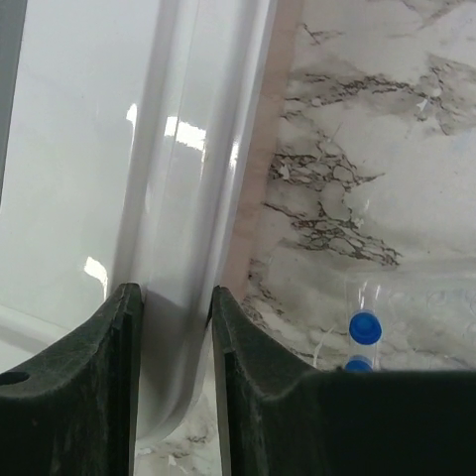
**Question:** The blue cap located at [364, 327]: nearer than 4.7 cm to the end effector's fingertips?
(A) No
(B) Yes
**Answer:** (A) No

